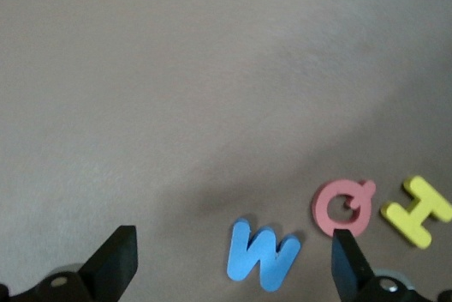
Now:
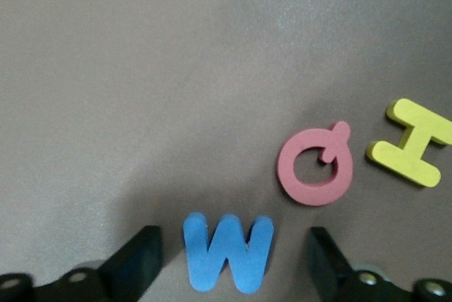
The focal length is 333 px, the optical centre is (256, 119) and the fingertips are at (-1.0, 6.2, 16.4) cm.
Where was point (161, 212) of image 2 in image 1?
[217, 212]
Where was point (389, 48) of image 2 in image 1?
[417, 137]
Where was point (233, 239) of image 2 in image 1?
[267, 247]
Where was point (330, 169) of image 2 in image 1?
[351, 214]
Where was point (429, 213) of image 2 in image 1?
[414, 266]
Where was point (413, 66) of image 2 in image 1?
[431, 155]
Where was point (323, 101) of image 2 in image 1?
[360, 162]
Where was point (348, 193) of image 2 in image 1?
[361, 235]
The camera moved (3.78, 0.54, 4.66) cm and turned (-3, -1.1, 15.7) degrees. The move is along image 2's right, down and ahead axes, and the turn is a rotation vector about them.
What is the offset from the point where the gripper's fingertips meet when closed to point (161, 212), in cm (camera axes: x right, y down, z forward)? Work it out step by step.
In image 1: (217, 212)
Lens distortion: small
Without the rotation = (217, 212) rotated by (3, 1.1, -15.7) degrees = (248, 200)
Shift in x = 248 - 161 = 87 px
Pixels from centre = 248 - 256 = -8 px
Depth = (focal length · move right - pixels from centre · move ahead) / shift = (333 · 3.78 - (-8) · 4.66) / 87 = (1258.74 - (-37.28)) / 87 = 1296.02 / 87 = 14.9 cm
Right of the camera = (x - centre x) · depth / focal length = (161 - 256) · 14.9 / 333 = -4.3 cm
Down from the camera = (y - centre y) · depth / focal length = (212 - 119) · 14.9 / 333 = 4.2 cm
From the fingertips = (right, down, depth) - fingertips = (-4.3, 4.2, 14.9) - (-1.0, 6.2, 16.4) = (-3.3, -2.0, -1.5) cm
Would closing now pinch that exact spot? no
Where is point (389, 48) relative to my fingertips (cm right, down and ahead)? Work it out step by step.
In image 1: (417, 137)
Lens distortion: small
Without the rotation = (417, 137) rotated by (3, 1.1, -15.7) degrees = (422, 74)
Shift in x = 422 - 389 = 33 px
Pixels from centre = 422 - 256 = 166 px
Depth = (focal length · move right - pixels from centre · move ahead) / shift = (333 · 3.78 - 166 · 4.66) / 33 = (1258.74 - 773.56) / 33 = 485.18 / 33 = 14.7 cm
Right of the camera = (x - centre x) · depth / focal length = (389 - 256) · 14.7 / 333 = 5.9 cm
Down from the camera = (y - centre y) · depth / focal length = (48 - 119) · 14.7 / 333 = -3.1 cm
From the fingertips = (right, down, depth) - fingertips = (5.9, -3.1, 14.7) - (-1.0, 6.2, 16.4) = (6.9, -9.3, -1.7) cm
Would closing now pinch that exact spot? no
